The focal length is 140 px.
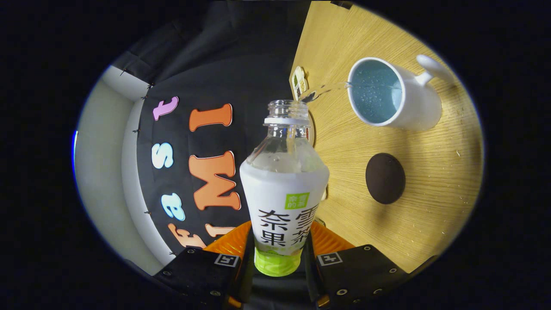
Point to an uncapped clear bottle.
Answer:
(284, 189)

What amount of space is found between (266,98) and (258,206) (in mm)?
744

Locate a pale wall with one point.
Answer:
(99,163)

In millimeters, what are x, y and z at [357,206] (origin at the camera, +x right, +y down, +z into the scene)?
(168, 113, 259)

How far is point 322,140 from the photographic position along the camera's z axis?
44.0cm

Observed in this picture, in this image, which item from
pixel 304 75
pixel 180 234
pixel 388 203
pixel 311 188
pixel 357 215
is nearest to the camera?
pixel 311 188

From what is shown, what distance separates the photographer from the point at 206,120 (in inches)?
26.50

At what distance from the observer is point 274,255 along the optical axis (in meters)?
0.098

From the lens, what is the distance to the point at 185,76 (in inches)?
26.36

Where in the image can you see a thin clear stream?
(327, 89)

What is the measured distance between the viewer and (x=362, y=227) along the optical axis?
22.9cm

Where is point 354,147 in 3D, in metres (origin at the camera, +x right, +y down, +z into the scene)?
(0.159, -0.032, 0.272)

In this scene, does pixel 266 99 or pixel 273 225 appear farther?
pixel 266 99

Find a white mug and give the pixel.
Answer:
[398, 97]

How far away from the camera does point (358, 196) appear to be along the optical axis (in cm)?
25.6

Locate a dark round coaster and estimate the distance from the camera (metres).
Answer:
[385, 178], 0.178 metres

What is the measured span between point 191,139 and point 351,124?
2.483 feet

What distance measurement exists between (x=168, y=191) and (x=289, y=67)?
3.805ft

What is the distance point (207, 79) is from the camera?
26.81 inches

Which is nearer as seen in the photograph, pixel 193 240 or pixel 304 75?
pixel 304 75

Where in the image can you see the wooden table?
(430, 215)

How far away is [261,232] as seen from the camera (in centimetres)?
9.0

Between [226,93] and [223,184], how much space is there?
57.7cm
